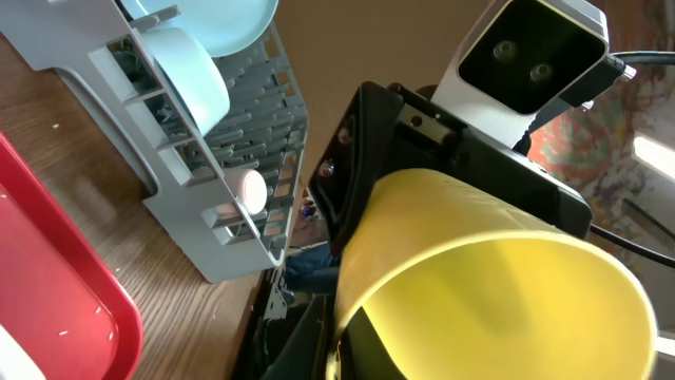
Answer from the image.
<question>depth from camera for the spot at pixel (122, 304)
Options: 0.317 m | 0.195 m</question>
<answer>0.317 m</answer>
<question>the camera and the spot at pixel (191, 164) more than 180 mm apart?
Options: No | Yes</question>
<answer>Yes</answer>
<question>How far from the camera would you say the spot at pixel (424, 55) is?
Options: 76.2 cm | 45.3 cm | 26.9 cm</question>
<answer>76.2 cm</answer>
